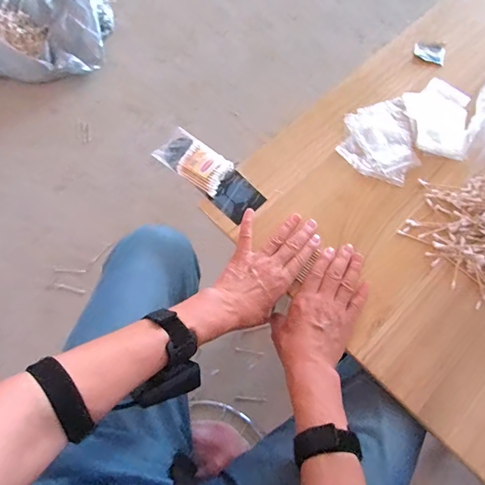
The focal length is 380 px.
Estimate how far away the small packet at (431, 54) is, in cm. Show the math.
Edges: (413, 54), (445, 54)
Actual size ≈ 5.6 cm
Apparent size = 445 - 413 = 32 px
Depth = focal length * actual size / apparent size = 380 * 5.6 / 32 = 66.5 cm
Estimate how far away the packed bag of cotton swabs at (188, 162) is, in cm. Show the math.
Edges: (153, 151), (216, 195)
Actual size ≈ 11.4 cm
Apparent size = sqrt((216 - 153)^2 + (195 - 151)^2) = 77 px
Depth = focal length * actual size / apparent size = 380 * 11.4 / 77 = 56.3 cm
